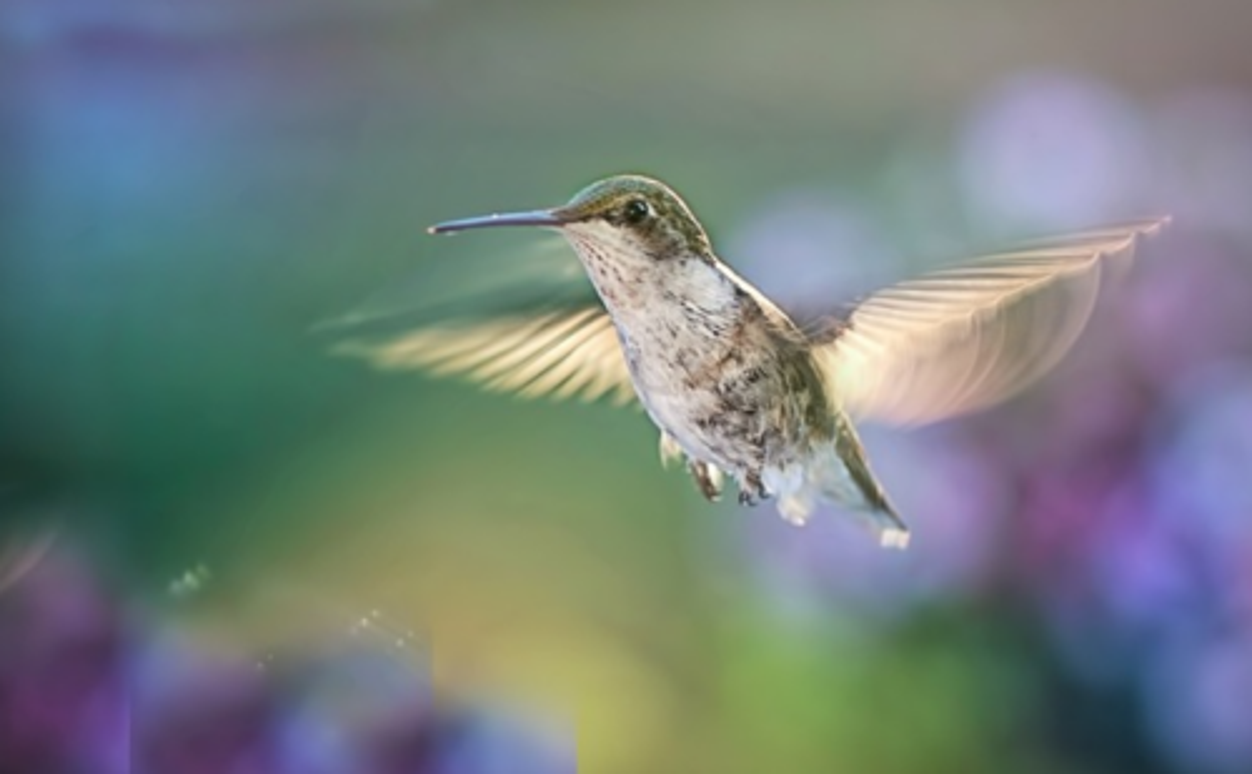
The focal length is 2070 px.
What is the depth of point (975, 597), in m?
0.36
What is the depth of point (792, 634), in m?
0.36
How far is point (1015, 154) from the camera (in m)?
0.36
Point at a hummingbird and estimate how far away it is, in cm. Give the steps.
Location: (759, 349)
Edges: (346, 341), (1060, 356)
Size in the image = √((1060 − 346)² + (356 − 341)²) = 714 px
True size ≈ 9.7 cm
Distance = focal length × true size / size in the image = 2070 × 9.7 / 714 = 28.1 cm
